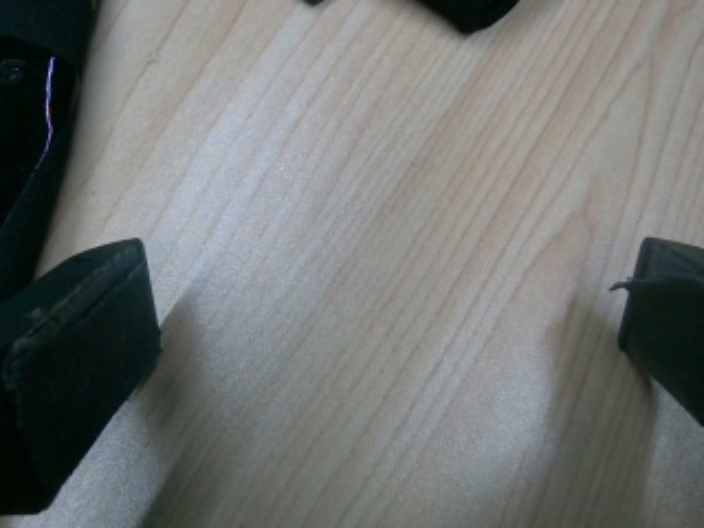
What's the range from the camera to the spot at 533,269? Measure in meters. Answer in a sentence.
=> The z-distance from the camera to the spot at 533,269 is 0.104 meters.
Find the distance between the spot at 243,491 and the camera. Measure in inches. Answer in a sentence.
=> The spot at 243,491 lies at roughly 3.5 inches from the camera.
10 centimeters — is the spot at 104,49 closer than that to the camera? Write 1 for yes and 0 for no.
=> 0
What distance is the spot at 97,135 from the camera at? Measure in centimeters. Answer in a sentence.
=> Measured from the camera, the spot at 97,135 is 11.7 centimeters away.
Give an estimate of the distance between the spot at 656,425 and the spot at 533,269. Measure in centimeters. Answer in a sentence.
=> A string stretched from the spot at 656,425 to the spot at 533,269 would measure 3.8 centimeters.
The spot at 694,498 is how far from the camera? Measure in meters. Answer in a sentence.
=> From the lens, the spot at 694,498 is about 0.087 meters away.
